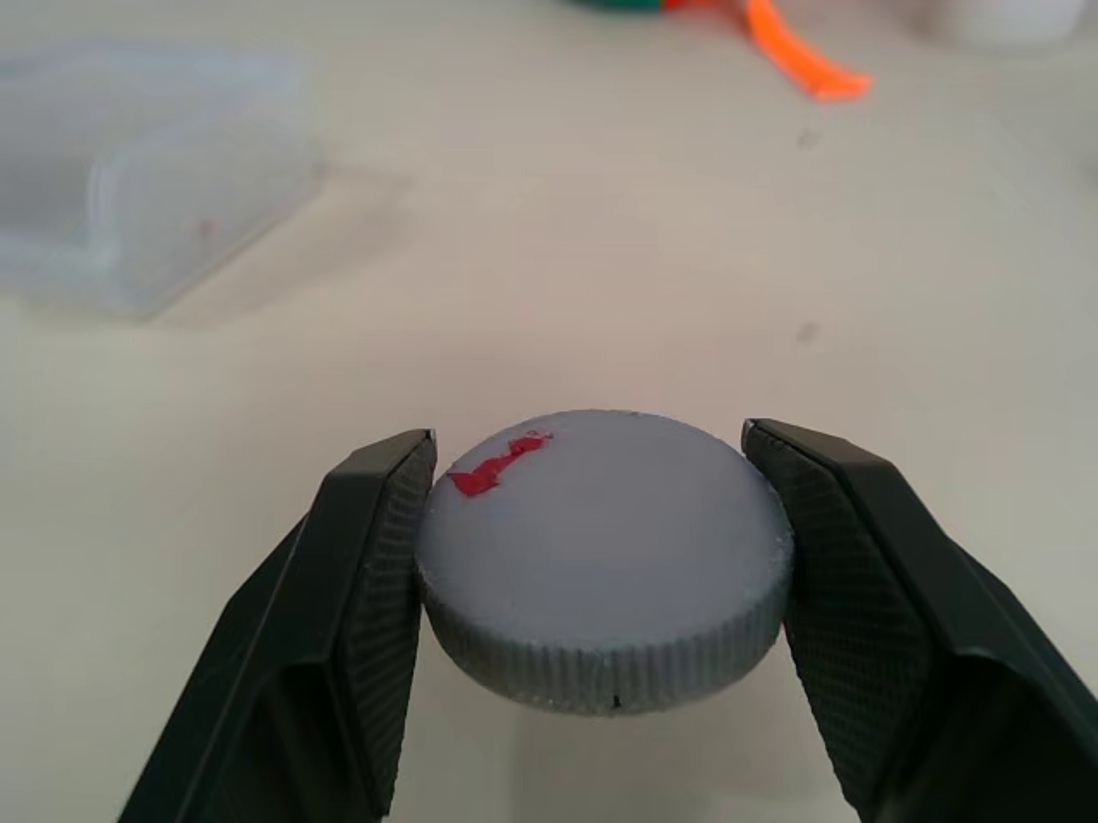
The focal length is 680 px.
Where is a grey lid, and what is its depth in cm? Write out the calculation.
Location: (599, 547)
Endpoints: (417, 563), (790, 563)
Apparent size = 790 − 417 = 373 px
True size ≈ 4.3 cm
Depth = focal length × true size / apparent size = 680 × 4.3 / 373 = 7.8 cm
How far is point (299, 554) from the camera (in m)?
0.07
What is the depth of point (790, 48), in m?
0.32
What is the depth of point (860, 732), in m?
0.07
